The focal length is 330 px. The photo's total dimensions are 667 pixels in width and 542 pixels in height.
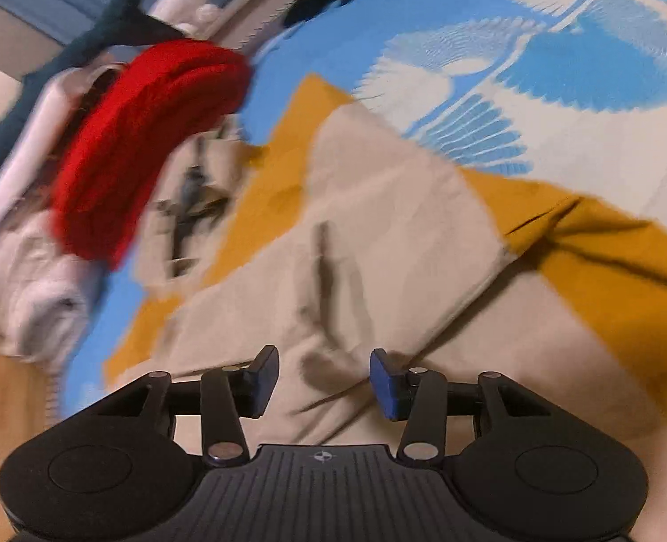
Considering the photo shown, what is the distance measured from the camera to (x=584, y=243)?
13.6cm

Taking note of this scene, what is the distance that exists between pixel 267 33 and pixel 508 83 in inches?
32.83

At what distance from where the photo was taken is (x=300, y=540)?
3.5 centimetres

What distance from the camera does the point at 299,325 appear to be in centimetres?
17.1

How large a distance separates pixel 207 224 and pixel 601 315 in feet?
1.370

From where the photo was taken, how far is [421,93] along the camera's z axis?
276mm

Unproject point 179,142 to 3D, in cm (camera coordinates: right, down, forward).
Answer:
(-31.2, -26.4, 58.9)

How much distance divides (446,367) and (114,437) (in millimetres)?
159

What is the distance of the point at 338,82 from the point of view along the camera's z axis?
0.381 meters

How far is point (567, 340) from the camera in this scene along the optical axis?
131 millimetres

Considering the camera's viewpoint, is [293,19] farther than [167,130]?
Yes

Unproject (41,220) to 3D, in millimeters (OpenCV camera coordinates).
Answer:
(-743, -134, 597)

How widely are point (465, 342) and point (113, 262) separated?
823 mm

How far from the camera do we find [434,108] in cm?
25.7

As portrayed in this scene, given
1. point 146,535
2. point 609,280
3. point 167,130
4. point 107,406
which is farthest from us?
point 167,130

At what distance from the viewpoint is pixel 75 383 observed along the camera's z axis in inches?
26.98

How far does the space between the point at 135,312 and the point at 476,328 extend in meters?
0.536

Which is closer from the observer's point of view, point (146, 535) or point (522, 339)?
point (146, 535)

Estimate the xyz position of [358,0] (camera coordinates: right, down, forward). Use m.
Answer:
(0.054, -0.546, 0.506)

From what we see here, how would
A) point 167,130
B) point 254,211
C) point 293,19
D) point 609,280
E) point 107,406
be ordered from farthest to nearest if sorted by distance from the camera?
point 293,19 → point 167,130 → point 254,211 → point 609,280 → point 107,406

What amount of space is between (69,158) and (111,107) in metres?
0.177

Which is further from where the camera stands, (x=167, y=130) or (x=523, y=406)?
(x=167, y=130)

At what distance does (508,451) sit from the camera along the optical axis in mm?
52
